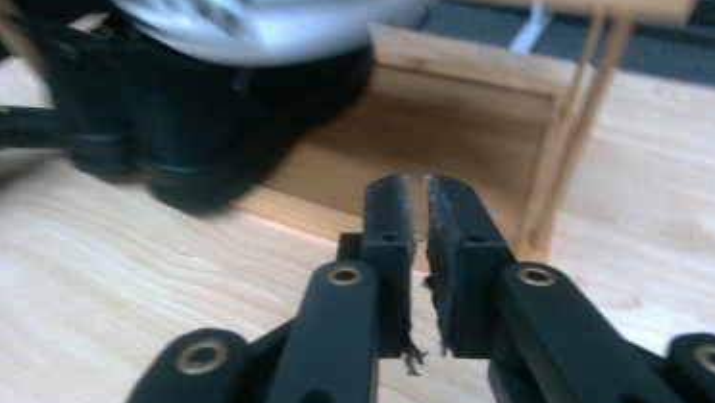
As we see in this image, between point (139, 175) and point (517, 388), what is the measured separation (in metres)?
0.364

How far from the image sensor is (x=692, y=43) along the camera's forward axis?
1.449 m

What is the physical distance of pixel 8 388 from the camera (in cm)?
25.4

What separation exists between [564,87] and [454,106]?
0.109m

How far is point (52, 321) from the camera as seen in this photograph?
28.0 centimetres

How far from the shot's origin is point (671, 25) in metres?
1.531

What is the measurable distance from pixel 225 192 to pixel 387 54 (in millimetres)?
238

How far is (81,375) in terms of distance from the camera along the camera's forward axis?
0.835ft

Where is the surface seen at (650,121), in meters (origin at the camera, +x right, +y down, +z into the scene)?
(0.251, -0.068, 0.344)

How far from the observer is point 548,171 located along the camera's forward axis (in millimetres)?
310

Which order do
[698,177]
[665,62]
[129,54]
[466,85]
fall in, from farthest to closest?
[665,62], [466,85], [698,177], [129,54]

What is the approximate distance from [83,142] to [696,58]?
1819 mm

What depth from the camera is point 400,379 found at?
234 mm

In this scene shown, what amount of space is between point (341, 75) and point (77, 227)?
244 millimetres

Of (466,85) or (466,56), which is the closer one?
(466,85)

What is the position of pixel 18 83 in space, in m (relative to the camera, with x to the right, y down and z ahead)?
(-0.380, -0.133, 0.478)

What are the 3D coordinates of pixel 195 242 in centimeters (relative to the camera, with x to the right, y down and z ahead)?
(-11.7, 3.0, 30.8)

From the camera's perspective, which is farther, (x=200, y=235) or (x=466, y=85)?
(x=466, y=85)

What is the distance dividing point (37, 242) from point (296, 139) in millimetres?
211

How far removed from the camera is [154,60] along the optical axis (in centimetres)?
25.7

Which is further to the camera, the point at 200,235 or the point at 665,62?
the point at 665,62

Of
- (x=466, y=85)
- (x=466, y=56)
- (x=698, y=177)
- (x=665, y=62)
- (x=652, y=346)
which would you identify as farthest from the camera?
(x=665, y=62)

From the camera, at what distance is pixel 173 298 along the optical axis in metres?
0.281
